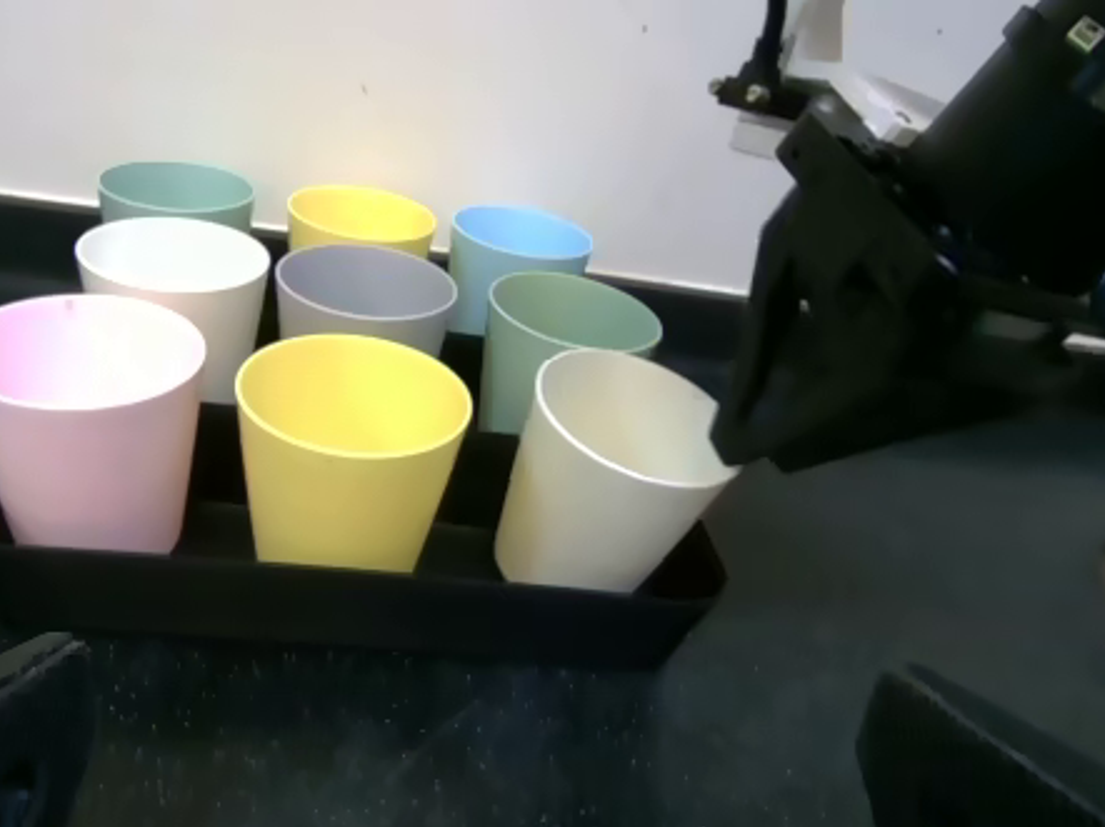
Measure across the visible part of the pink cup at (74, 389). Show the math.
Physical size ≈ 8.9 cm
Endpoints: (65, 548), (81, 294)
Size in pixels = √((81 - 65)² + (548 - 294)²) = 255 px
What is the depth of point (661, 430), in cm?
30.8
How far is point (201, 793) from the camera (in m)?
0.237
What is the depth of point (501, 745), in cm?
26.8
